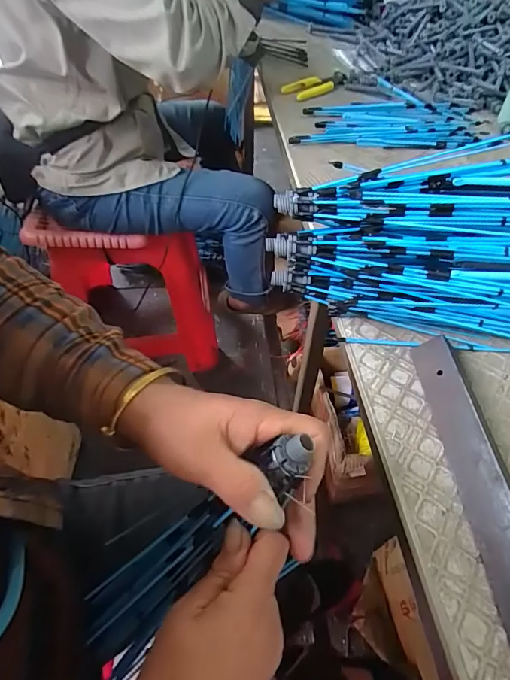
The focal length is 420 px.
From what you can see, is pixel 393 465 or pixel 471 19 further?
pixel 471 19

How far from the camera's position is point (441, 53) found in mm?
834

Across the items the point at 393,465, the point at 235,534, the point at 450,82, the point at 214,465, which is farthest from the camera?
the point at 450,82

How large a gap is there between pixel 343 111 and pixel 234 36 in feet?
0.670

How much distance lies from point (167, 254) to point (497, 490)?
33.81 inches

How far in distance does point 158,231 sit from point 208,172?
0.534ft

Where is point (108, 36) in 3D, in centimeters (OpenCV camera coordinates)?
(-18.9, -42.6, 62.6)

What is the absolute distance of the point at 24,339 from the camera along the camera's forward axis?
31.2cm

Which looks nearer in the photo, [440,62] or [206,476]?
[206,476]

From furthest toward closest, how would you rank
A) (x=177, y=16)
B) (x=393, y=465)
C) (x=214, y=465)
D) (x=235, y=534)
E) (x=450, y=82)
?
1. (x=450, y=82)
2. (x=177, y=16)
3. (x=393, y=465)
4. (x=235, y=534)
5. (x=214, y=465)

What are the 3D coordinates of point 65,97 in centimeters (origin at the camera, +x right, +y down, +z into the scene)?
(-29.7, -40.7, 76.2)

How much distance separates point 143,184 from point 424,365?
0.686 metres

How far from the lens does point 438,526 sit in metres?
0.285

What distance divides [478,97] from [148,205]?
2.290ft

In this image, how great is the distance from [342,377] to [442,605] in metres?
0.845

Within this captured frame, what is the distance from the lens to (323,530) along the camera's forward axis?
3.359ft

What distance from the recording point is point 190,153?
1.083 metres

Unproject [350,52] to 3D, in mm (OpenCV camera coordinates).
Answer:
(230, -653, 912)

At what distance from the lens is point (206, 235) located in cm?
151.6

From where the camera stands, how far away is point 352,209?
369 millimetres

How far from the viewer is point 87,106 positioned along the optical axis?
764 mm

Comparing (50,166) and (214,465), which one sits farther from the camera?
(50,166)

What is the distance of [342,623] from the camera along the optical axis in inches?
33.97
